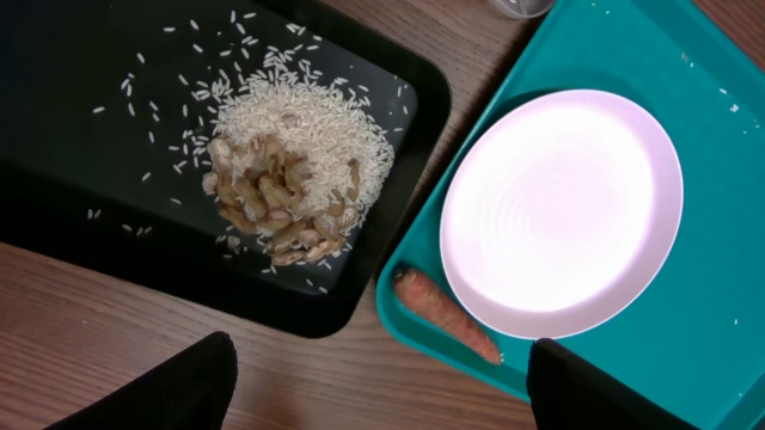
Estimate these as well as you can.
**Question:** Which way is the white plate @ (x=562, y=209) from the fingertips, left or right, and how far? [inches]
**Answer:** Right: 5.3 in.

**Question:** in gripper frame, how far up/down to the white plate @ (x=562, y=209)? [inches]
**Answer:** Down: 2.0 in.

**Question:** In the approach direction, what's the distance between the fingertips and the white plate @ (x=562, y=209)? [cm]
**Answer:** 19.1 cm.

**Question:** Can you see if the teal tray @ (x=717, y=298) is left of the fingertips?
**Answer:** No.

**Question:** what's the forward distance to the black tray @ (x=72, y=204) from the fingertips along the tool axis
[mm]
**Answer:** 150 mm.

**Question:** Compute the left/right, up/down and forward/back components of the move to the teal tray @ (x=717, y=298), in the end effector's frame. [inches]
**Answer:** Right: 11.8 in, down: 5.7 in, forward: 8.1 in.

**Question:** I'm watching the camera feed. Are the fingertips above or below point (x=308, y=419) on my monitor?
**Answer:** Above.

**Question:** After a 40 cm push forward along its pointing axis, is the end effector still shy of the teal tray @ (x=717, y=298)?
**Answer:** No.

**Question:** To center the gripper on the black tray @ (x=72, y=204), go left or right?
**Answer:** Left.

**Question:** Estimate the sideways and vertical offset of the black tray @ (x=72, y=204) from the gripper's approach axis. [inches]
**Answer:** Left: 7.7 in, down: 1.1 in.

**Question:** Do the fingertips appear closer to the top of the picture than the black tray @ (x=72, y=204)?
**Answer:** No.

